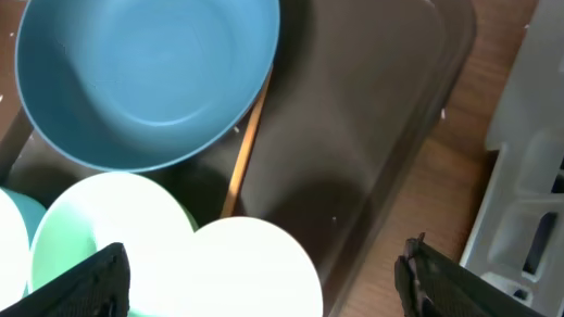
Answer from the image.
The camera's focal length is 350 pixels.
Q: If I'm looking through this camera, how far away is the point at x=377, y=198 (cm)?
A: It's about 25.1 centimetres away.
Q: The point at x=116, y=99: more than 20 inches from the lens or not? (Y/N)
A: N.
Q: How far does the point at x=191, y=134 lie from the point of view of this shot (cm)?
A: Roughly 26.3 centimetres.
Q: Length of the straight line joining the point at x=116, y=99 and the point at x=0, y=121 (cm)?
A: The distance is about 11.8 centimetres.
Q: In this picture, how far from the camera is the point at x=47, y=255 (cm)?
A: 23.2 centimetres from the camera.
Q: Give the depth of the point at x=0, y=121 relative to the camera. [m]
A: 0.297 metres from the camera.
